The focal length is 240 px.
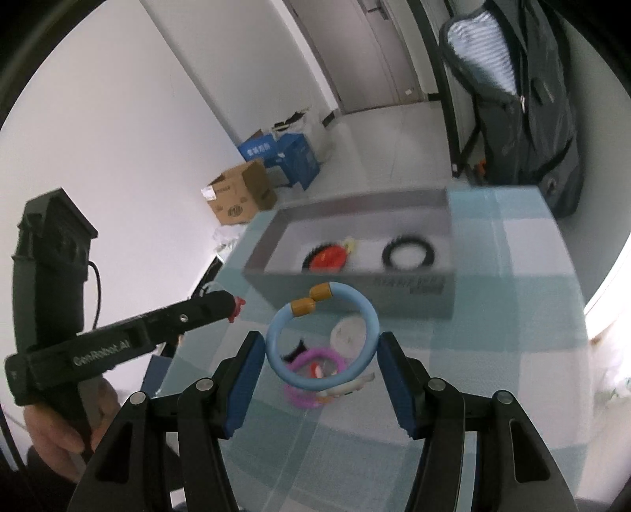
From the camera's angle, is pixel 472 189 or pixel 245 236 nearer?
pixel 472 189

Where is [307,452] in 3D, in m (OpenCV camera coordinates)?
(-0.011, 0.138, 0.150)

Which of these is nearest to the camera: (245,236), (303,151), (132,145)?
(245,236)

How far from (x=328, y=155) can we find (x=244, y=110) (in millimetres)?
630

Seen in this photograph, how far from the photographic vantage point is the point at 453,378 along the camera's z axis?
14.6 centimetres

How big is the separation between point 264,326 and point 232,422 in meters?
0.187

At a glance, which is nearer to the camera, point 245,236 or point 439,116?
point 245,236

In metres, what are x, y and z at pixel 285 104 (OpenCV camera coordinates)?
(-0.278, -1.273, 1.499)

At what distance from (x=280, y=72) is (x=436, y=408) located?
6.897 ft

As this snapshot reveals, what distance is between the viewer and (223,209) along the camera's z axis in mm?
1010

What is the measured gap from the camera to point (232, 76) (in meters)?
1.040

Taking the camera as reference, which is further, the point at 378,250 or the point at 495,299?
the point at 378,250

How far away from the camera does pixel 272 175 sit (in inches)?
49.37

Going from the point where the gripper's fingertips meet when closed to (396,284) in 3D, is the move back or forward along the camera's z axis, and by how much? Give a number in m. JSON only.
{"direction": "forward", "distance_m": 0.030}

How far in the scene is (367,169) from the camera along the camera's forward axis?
3.951 feet

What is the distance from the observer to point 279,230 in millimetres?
269

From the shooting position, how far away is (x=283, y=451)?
0.155 m

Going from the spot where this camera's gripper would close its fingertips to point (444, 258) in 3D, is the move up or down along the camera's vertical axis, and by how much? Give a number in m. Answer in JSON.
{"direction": "up", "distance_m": 0.050}

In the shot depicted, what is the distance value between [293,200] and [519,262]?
1059 mm

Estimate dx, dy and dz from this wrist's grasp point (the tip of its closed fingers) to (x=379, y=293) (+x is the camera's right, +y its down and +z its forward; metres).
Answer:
(0.040, -0.022, 0.043)

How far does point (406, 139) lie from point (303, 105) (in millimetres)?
972

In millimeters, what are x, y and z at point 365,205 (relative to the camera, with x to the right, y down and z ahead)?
(43, -67, 232)

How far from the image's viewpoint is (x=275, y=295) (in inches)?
9.19

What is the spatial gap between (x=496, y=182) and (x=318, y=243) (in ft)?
1.079

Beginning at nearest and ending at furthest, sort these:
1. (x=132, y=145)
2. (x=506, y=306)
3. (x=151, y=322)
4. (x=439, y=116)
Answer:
1. (x=151, y=322)
2. (x=506, y=306)
3. (x=132, y=145)
4. (x=439, y=116)

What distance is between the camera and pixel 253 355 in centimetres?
10.1

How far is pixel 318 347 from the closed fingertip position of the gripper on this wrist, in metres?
0.087
